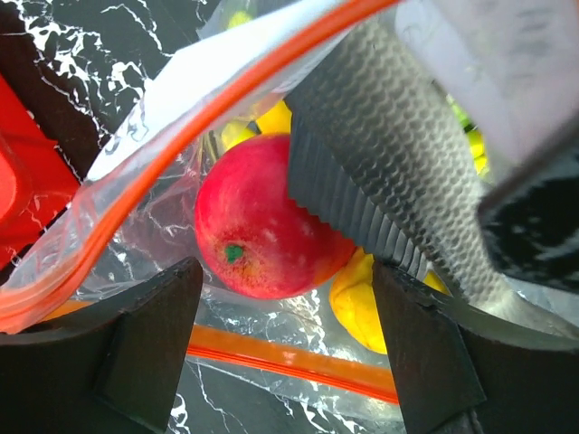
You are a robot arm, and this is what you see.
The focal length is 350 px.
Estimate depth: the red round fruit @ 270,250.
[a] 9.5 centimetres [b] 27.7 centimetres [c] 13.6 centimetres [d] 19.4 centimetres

[c] 13.6 centimetres

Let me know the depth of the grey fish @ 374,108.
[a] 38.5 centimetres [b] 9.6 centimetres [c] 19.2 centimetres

[b] 9.6 centimetres

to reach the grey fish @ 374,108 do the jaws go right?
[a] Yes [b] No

[a] Yes

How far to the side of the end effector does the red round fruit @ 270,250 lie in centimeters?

left by 0.6 centimetres

